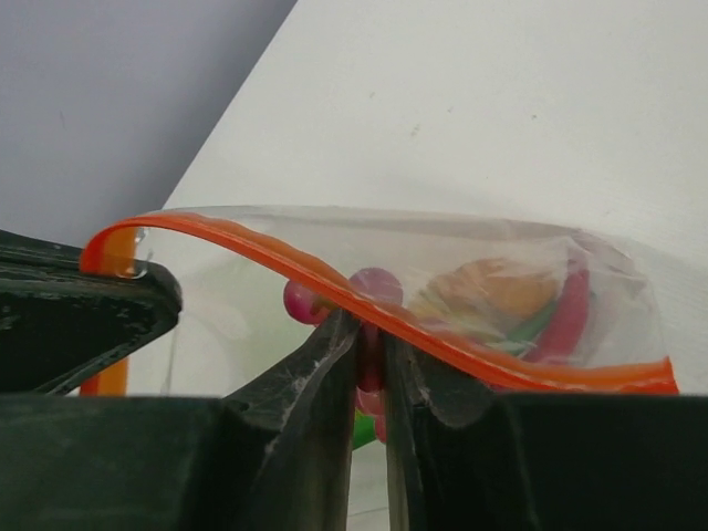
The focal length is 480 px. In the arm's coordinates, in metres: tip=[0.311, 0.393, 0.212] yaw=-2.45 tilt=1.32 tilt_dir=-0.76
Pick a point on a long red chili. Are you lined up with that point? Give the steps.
Long red chili: pixel (559, 340)
Where the gripper would land if lowered straight down: (370, 321)
Error right in the picture ≈ 0.039 m
Error up in the picture ≈ 0.036 m (measured parallel to the ground, though from here the point appears below the landing spot)
Picture right, in the arm's axes = (cos(yaw), sin(yaw)) = (cos(-2.45), sin(-2.45)) = (-0.770, -0.638)
Picture up, in the arm's axes = (-sin(yaw), cos(yaw)) = (0.638, -0.770)
Move = error right × picture right + error up × picture up = 0.039 × (-0.770, -0.638) + 0.036 × (0.638, -0.770) = (-0.007, -0.053) m
Target = tip + move = (0.311, 0.393) + (-0.007, -0.053) = (0.304, 0.340) m
Length of the move = √((-0.007)² + (-0.053)²) = 0.053 m
Lined up (within 0.02 m)? 0.053 ≥ 0.02, so no
